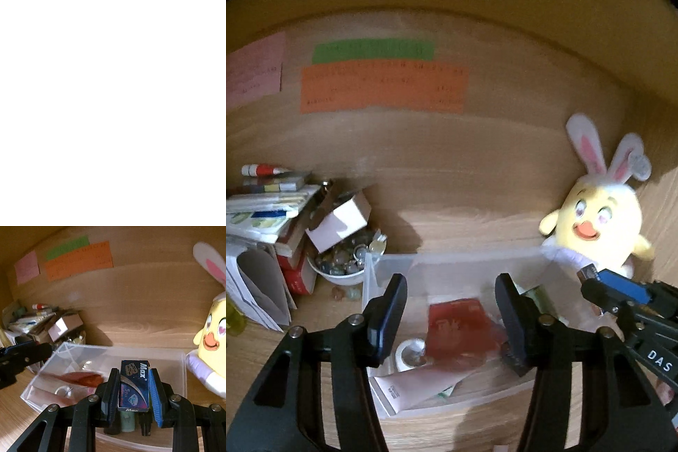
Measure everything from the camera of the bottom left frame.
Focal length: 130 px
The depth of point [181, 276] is twenty-two centimetres.
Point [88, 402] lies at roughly eight centimetres from the camera.
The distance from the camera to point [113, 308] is thirty-two centimetres.
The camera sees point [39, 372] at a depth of twenty-three centimetres.
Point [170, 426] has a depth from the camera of six centimetres.
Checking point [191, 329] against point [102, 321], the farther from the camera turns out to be point [102, 321].
